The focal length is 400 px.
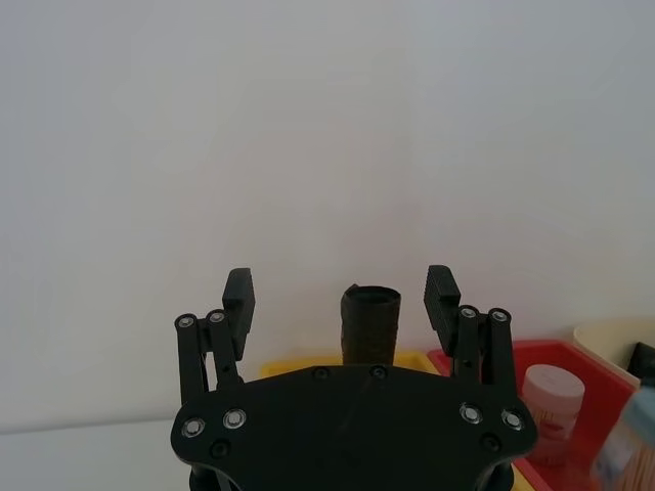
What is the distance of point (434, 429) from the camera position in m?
0.10

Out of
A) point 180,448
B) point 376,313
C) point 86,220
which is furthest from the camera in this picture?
point 86,220

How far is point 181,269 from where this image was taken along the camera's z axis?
423 mm

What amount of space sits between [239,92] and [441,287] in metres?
0.31

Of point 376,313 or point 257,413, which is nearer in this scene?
point 257,413

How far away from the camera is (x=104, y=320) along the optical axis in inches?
16.65

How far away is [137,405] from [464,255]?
0.41m

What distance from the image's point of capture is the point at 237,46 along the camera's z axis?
37.8 centimetres

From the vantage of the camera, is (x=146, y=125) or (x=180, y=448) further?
(x=146, y=125)

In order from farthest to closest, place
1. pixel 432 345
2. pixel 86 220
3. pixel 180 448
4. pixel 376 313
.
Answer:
pixel 432 345, pixel 86 220, pixel 376 313, pixel 180 448

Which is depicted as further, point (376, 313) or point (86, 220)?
point (86, 220)

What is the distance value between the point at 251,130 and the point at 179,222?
11.8cm

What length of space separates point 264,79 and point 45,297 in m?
0.31

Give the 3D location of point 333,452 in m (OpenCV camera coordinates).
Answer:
(0.002, 0.049, 0.096)

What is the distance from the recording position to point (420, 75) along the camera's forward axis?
1.348 feet

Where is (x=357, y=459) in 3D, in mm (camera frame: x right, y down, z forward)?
(7, 50, 94)

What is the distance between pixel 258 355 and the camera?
461 mm

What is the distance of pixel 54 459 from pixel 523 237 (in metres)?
0.55

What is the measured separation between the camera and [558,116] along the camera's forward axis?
450mm

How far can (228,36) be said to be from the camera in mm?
374

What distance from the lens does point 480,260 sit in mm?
465

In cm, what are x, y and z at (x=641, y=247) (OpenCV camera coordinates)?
(41.2, 0.0, 52.2)

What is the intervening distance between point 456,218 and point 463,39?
0.608ft
